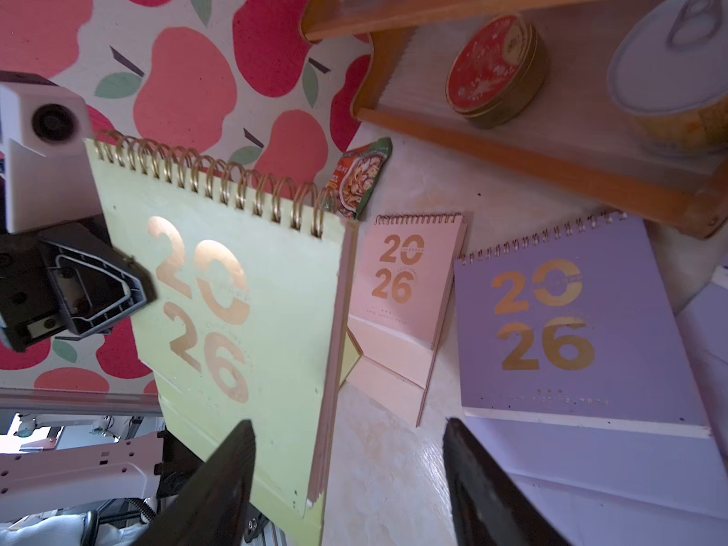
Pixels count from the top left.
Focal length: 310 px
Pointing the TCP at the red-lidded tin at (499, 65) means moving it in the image up.
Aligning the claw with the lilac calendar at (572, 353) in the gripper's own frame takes 7 inches to the right and 3 inches down.
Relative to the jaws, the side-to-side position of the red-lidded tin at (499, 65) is 6 inches to the right.
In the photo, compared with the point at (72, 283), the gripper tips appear lower.
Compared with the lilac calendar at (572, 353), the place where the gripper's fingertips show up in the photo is lower.
